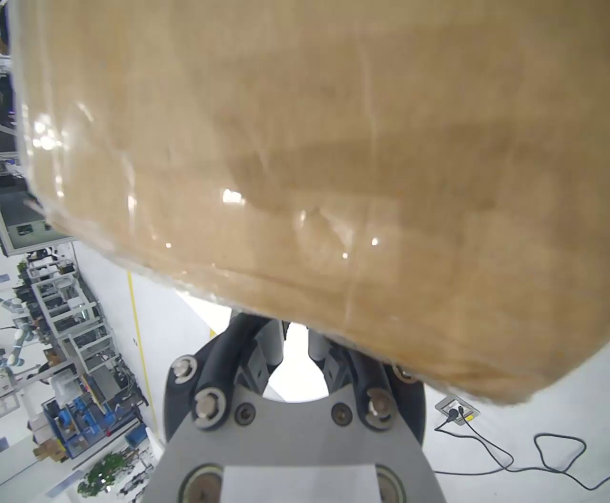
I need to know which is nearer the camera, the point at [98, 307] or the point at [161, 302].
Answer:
The point at [161, 302]
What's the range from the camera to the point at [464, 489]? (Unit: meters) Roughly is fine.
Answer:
0.9 m
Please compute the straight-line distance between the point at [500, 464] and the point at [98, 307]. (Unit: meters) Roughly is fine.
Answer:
5.2 m
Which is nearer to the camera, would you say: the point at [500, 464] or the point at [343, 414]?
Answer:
The point at [343, 414]
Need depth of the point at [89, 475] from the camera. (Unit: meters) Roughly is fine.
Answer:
4.0 m
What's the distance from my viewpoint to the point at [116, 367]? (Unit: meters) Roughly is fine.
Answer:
4.0 m
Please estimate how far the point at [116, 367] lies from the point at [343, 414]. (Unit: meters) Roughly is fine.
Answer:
5.5 m
